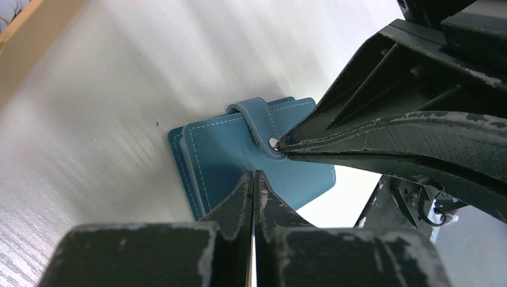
how far is the blue wallet away from the gripper tips 2.6 cm
